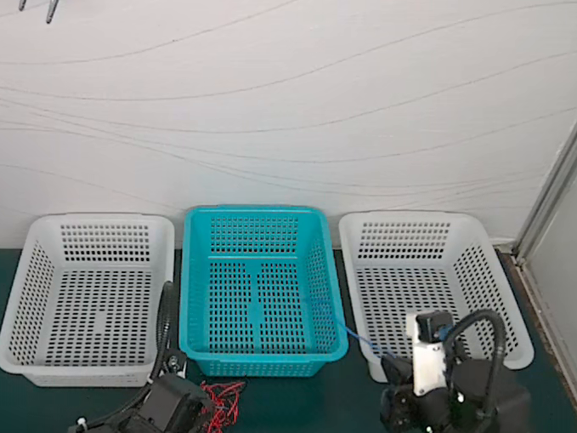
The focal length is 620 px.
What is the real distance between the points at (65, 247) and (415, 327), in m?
0.723
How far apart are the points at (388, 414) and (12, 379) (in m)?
0.615
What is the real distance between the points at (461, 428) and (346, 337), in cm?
38.1
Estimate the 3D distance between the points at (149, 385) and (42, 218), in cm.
54.8
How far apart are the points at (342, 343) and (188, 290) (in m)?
0.268
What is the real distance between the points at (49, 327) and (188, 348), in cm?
28.8
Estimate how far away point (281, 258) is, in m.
1.229
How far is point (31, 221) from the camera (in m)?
1.135
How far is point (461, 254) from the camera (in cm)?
117.5
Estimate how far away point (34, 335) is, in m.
1.074
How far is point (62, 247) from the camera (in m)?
1.193
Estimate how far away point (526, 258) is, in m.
1.274
